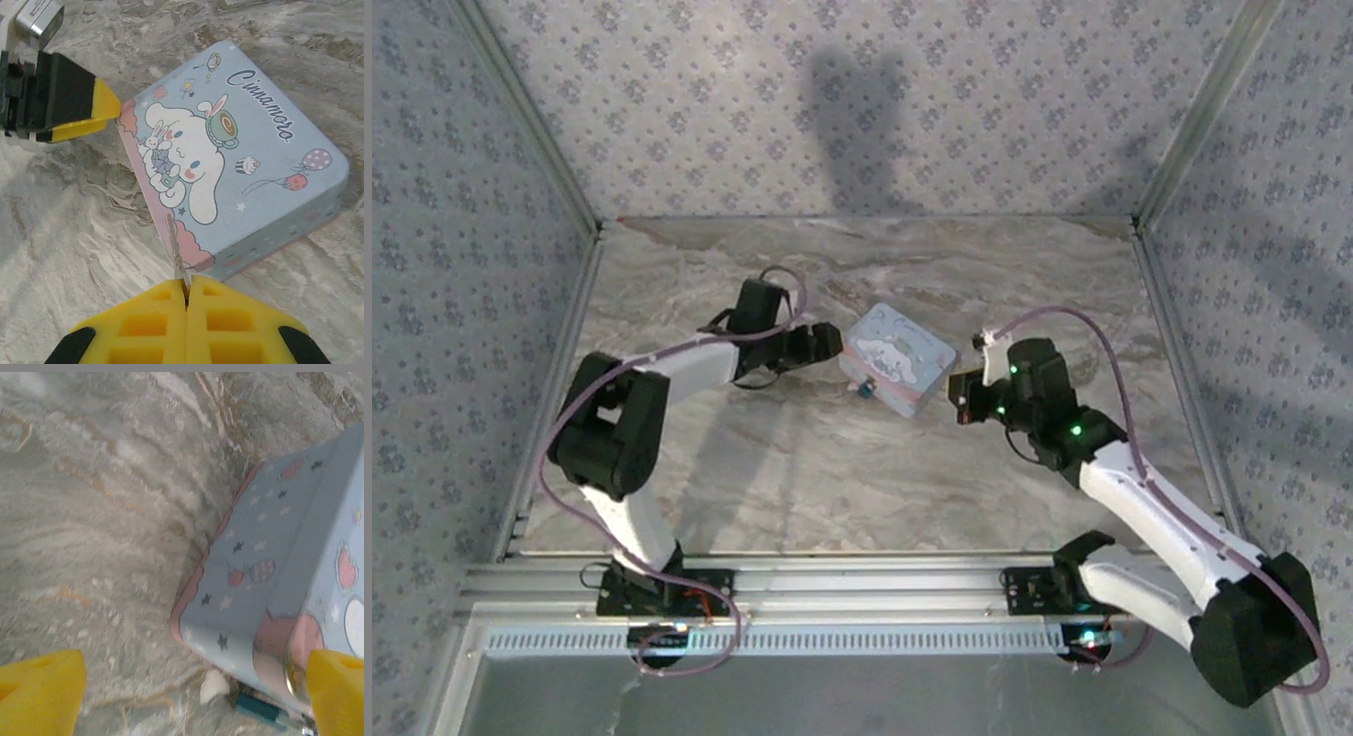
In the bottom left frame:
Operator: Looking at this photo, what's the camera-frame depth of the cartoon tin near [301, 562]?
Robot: It's about 10.8 cm away.
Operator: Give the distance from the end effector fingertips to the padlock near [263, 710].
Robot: The gap is 9.7 cm.
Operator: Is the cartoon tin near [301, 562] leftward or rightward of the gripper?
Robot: I'd say right.
